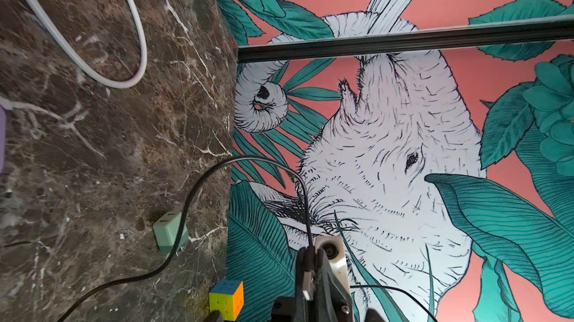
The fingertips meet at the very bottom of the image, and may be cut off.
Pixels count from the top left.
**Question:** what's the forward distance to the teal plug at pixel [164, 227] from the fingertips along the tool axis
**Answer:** Approx. 0.211m.

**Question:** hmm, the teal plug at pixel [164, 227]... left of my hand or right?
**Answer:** Left.

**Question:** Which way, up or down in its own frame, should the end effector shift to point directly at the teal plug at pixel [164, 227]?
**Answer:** Down.

